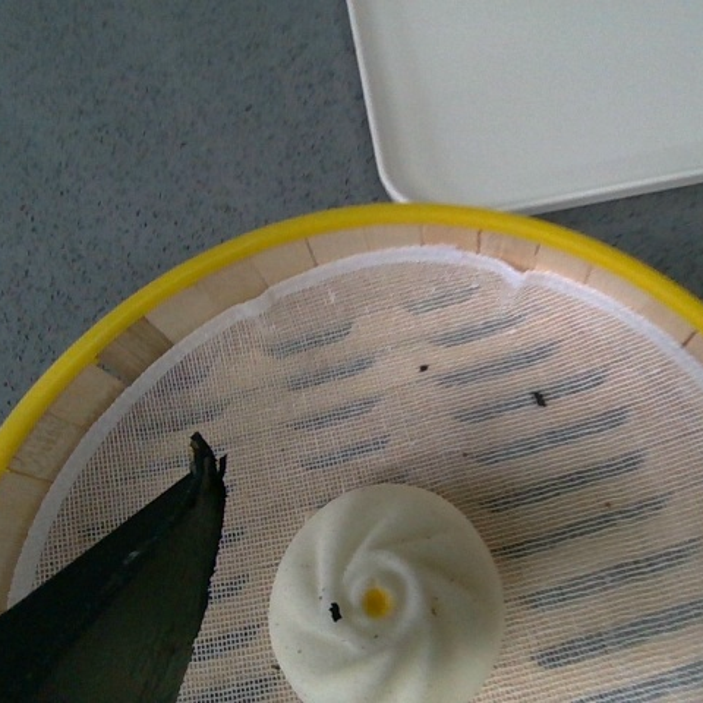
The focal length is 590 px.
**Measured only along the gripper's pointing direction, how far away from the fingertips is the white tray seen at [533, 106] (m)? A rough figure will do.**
0.20 m

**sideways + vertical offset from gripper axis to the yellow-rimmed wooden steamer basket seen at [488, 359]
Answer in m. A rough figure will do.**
0.02 m to the right, then 0.02 m down

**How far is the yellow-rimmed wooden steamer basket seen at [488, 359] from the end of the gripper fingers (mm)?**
87 mm

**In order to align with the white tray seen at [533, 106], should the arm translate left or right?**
right

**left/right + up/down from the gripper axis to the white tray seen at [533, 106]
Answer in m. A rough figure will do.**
0.05 m to the right, then 0.04 m up

